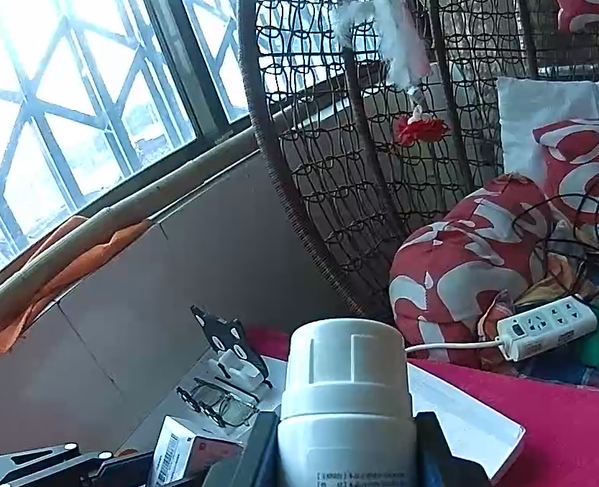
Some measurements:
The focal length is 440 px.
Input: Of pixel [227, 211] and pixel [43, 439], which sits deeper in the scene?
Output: pixel [227, 211]
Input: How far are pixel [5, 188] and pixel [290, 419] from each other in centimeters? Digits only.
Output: 76.8
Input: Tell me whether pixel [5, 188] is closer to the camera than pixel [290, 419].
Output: no
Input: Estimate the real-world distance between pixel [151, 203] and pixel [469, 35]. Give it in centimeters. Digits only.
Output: 67.8
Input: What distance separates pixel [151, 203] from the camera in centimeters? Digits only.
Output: 66.6
